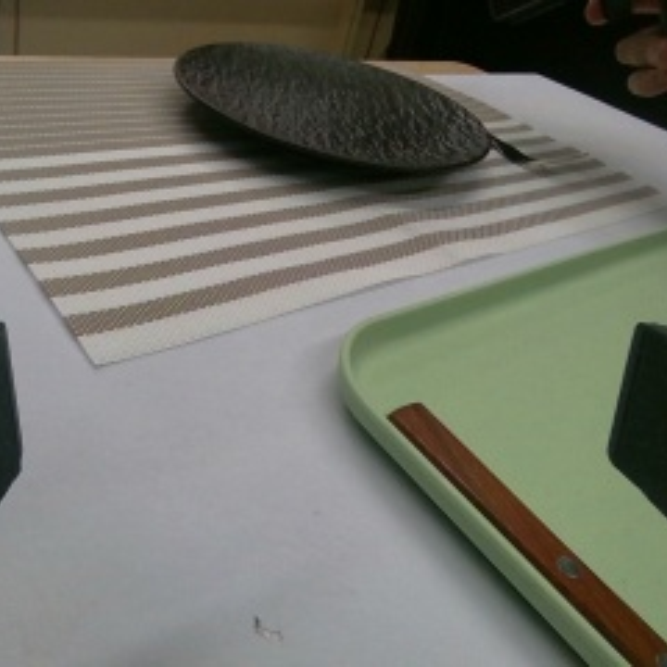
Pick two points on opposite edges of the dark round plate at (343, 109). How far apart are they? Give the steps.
Real span ≈ 20.5 cm
Opposite edges: (175, 68), (490, 146)
Span in the image = √((490 − 175)² + (146 − 68)²) = 325 px
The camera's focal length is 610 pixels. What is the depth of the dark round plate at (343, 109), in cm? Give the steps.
Depth = focal length × real span ÷ span in the image = 610 × 20.5 ÷ 325 = 38.5 cm
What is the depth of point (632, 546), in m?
0.177
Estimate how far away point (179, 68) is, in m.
0.379
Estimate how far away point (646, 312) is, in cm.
29.1
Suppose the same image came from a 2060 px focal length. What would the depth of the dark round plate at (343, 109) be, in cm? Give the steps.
Depth = focal length × real span ÷ span in the image = 2060 × 20.5 ÷ 325 = 129.9 cm
